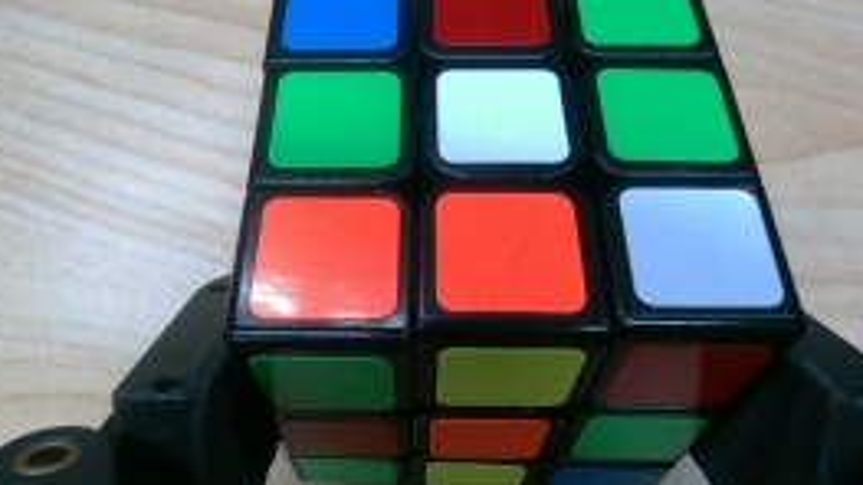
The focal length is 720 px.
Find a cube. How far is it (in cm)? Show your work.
Pixel: (503, 208)
Endpoints: (241, 234), (776, 234)
Size in pixels = 776 − 241 = 535 px
Actual size ≈ 5.3 cm
Distance from the camera = focal length × actual size / size in pixels = 720 × 5.3 / 535 = 7.1 cm
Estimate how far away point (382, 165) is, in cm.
7.4
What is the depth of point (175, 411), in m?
0.065
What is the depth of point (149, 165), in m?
0.158
